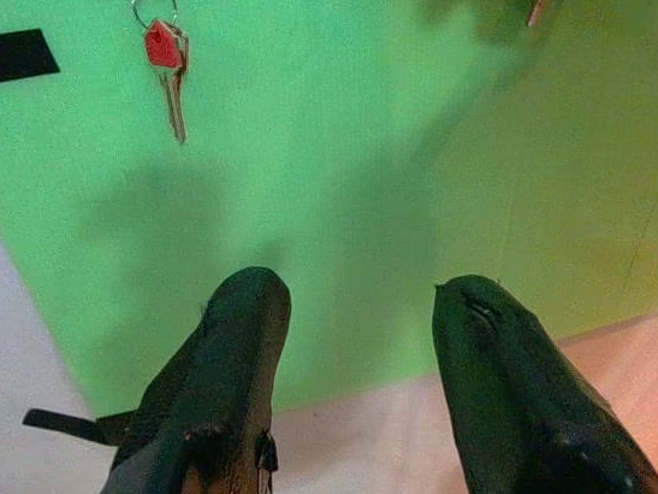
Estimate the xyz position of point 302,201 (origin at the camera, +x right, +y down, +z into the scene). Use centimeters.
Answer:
(-1.5, -2.5, 27.0)

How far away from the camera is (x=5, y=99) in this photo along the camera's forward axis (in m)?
0.20

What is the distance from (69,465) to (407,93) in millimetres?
333

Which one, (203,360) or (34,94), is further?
(34,94)

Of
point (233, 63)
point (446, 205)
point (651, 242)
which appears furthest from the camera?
point (651, 242)

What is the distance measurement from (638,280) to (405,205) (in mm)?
237

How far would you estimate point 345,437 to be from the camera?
40.7cm

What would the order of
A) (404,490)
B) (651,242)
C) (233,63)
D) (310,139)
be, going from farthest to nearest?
(404,490)
(651,242)
(310,139)
(233,63)

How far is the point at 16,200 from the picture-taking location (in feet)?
0.74

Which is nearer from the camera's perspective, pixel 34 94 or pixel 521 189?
pixel 34 94

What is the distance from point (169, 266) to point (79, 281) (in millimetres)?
46

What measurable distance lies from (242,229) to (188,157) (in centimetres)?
5.1

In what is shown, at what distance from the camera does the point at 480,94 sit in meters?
0.27

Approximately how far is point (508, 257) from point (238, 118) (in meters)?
0.21

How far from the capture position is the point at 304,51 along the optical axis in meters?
0.23

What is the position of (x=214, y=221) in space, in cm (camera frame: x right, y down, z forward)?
(-6.1, -1.4, 26.0)

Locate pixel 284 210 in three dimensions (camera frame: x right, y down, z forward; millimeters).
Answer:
(-25, -20, 270)

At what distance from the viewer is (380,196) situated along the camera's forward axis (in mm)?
284

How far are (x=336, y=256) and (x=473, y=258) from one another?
98 mm

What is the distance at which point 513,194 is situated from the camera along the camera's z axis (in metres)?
0.31

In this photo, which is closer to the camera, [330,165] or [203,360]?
[203,360]

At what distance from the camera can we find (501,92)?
0.27m

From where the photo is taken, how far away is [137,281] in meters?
0.27
